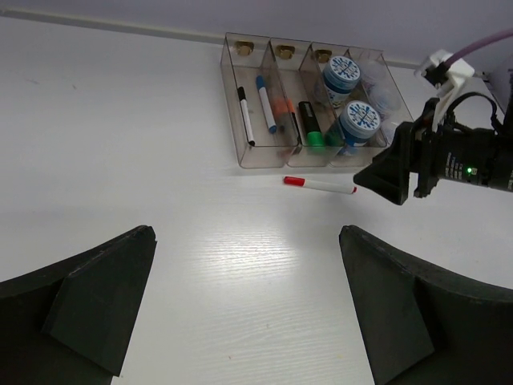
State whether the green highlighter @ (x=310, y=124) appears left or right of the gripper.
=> right
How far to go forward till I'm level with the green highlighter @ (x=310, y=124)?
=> about 356 millimeters
